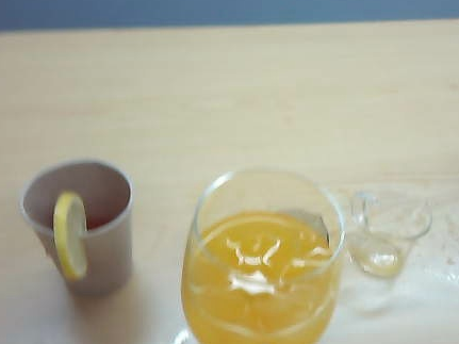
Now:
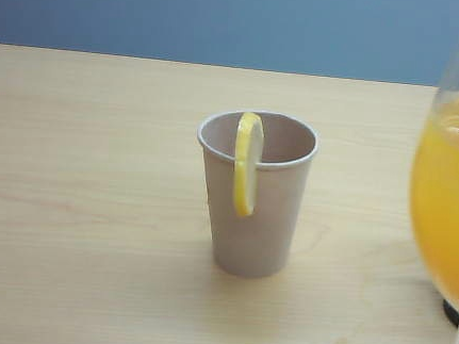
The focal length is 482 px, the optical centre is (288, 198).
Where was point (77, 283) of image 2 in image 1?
out of view
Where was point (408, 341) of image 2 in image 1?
hidden
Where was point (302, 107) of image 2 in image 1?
[127, 75]
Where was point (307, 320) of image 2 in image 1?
[155, 323]
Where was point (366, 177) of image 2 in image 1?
[195, 158]
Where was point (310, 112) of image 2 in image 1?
[135, 81]
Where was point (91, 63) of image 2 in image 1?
out of view
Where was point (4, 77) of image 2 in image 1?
out of view
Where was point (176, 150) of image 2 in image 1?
[4, 163]
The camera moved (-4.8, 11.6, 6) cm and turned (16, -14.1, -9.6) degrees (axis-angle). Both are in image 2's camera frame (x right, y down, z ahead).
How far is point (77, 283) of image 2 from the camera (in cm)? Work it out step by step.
Match in image 1: out of view, so can't triangulate
Estimated depth ≈ 30.4 cm
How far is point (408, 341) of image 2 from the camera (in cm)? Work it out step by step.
Match in image 1: hidden, so can't triangulate
Estimated depth ≈ 28.9 cm
